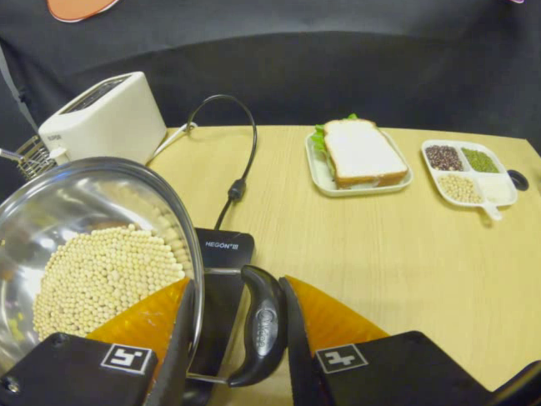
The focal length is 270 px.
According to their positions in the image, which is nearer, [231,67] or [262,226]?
[262,226]

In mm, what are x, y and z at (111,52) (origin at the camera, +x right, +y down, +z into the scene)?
(-348, -378, 434)

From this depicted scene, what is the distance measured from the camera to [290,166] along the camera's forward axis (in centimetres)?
41.3

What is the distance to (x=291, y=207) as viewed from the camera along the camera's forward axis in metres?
0.355

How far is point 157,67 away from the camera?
485mm

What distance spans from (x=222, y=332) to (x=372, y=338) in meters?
0.142

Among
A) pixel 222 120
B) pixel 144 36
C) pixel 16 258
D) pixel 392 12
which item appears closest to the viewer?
pixel 16 258

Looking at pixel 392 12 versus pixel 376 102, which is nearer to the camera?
pixel 392 12

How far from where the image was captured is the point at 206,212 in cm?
35.9

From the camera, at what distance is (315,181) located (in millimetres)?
363

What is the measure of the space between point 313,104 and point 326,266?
0.418 m

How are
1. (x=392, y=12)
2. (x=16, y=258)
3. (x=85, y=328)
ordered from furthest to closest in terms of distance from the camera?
(x=392, y=12), (x=16, y=258), (x=85, y=328)

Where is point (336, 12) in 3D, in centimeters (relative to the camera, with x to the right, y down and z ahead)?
(14.6, -40.7, 38.5)

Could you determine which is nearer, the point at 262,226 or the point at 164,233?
the point at 164,233

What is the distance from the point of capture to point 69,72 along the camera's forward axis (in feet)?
1.458

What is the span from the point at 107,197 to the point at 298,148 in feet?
1.032

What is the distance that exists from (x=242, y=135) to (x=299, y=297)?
0.415 meters

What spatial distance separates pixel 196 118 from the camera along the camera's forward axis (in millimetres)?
593

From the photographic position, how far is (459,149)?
0.380 meters

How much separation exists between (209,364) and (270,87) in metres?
0.556

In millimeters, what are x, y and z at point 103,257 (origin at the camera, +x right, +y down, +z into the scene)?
(-160, 65, 223)

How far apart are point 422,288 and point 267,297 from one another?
0.216 meters

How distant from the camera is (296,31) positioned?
42.7 centimetres
